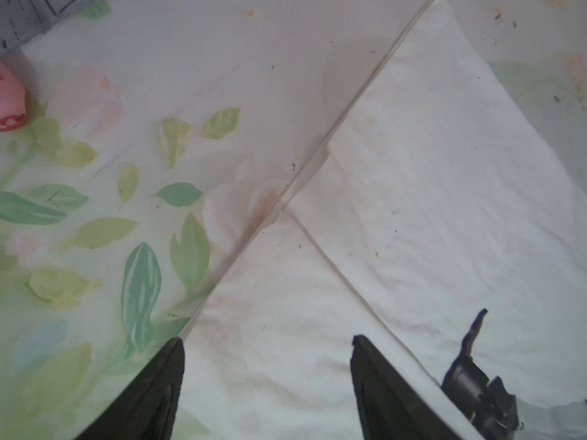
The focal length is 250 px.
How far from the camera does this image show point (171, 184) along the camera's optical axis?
0.513 ft

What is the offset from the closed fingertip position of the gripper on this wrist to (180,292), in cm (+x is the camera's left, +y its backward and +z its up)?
(6.6, -6.5, 0.3)

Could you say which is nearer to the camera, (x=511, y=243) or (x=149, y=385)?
(x=149, y=385)

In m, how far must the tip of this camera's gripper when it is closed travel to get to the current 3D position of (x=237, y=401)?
0.109

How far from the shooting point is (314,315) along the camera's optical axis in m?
0.189

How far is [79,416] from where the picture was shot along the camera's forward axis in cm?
14.3

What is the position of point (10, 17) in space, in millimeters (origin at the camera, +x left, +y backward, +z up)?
(170, -127, 113)

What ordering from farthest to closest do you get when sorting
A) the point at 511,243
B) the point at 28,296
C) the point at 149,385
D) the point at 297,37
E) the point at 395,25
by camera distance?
the point at 511,243 > the point at 395,25 > the point at 297,37 > the point at 28,296 > the point at 149,385

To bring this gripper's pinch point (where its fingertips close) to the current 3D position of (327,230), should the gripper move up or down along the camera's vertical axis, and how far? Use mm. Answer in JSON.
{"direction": "up", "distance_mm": 41}

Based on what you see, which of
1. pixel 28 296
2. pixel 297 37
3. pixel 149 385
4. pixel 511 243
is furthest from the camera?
pixel 511 243

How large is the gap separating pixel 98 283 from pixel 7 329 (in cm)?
5.3

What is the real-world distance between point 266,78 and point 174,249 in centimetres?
13.0

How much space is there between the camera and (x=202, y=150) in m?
0.162

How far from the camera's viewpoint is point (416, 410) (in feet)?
0.217

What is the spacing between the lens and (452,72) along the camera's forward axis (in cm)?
22.6

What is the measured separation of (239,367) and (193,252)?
0.082 metres

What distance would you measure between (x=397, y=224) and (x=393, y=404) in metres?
0.157

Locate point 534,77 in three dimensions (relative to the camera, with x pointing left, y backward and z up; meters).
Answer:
(-0.227, -0.256, 0.127)

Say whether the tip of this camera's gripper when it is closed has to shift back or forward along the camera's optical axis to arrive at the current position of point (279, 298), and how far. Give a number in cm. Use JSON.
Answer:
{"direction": "forward", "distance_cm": 8.5}

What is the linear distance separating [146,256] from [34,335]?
2.96 inches

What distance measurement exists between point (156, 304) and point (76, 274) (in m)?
0.050

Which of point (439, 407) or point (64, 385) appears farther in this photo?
point (439, 407)

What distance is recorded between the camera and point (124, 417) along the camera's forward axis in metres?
0.058

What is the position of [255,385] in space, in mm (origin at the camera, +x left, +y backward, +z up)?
(28, -176, -109)

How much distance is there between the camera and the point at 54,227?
136 millimetres

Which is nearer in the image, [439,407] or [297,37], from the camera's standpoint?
[297,37]

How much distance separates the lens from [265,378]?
17.8 cm
